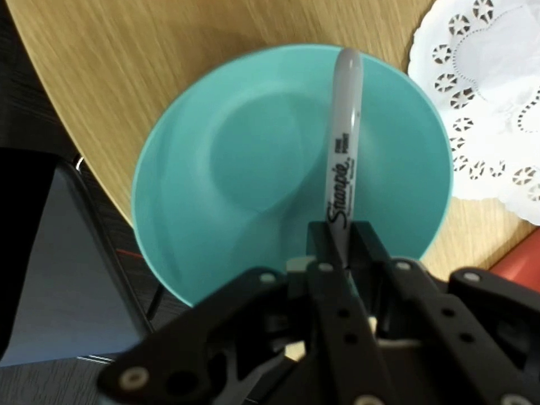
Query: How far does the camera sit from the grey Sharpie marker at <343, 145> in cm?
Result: 15.1 cm.
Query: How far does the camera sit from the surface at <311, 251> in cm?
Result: 14.9 cm.
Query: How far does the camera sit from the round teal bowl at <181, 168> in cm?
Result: 24.0 cm.
